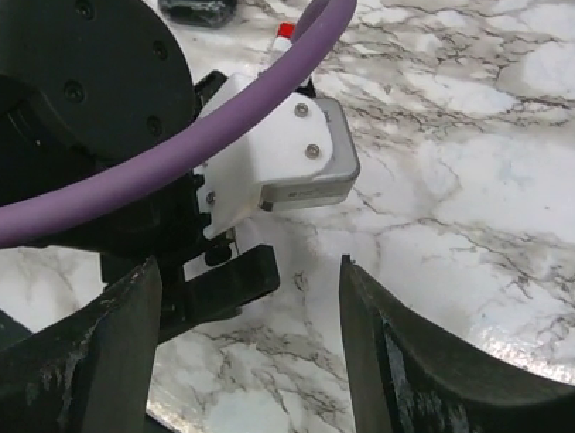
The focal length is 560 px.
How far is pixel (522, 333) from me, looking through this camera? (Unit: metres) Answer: I'd estimate 0.334 metres.
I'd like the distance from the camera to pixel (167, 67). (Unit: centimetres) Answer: Close to 17.4 centimetres.
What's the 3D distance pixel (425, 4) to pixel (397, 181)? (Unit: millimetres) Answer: Close to 143 millimetres.
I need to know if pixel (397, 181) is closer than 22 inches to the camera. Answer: Yep.
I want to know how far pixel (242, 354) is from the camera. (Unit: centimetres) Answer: The camera is 36.2 centimetres from pixel (242, 354).
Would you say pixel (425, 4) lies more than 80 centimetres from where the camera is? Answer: Nope.
